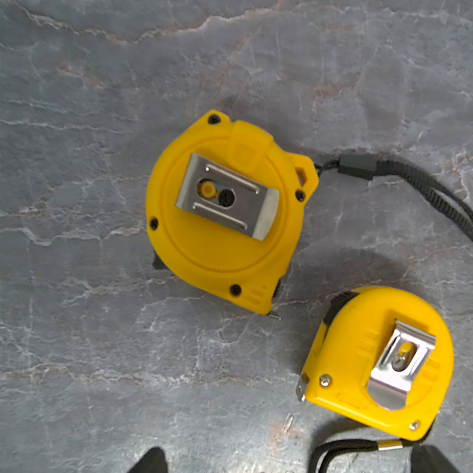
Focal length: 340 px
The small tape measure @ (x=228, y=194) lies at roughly 12 centimetres from the camera.
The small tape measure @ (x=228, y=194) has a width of 6 centimetres.
